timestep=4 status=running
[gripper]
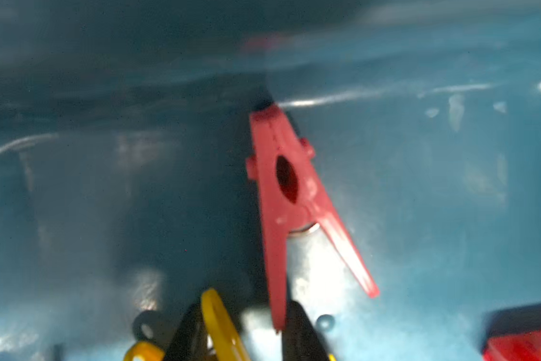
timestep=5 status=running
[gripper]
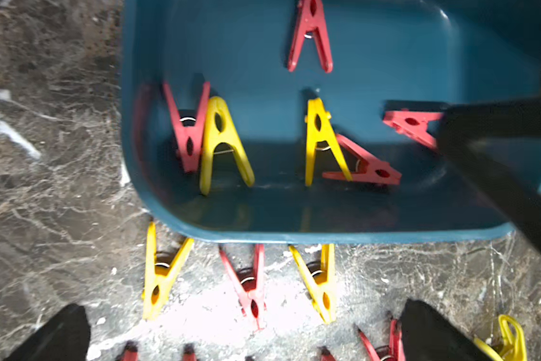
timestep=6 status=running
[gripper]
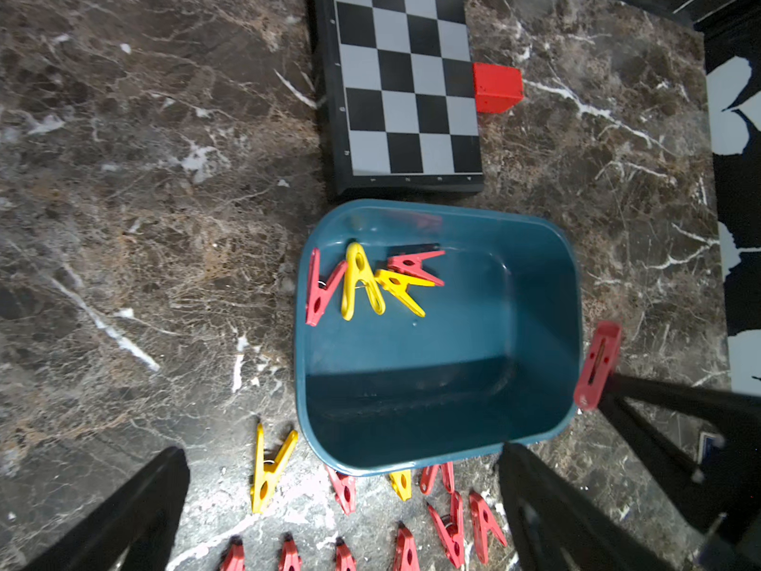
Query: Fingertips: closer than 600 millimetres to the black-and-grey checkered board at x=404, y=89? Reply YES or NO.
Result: YES.
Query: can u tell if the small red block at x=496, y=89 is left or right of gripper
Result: Right.
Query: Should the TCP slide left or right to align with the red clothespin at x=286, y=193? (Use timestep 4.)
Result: Right.
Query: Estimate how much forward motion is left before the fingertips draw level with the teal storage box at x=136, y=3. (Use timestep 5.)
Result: 97 millimetres.
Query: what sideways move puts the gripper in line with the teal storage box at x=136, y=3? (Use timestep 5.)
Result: Left by 48 millimetres.
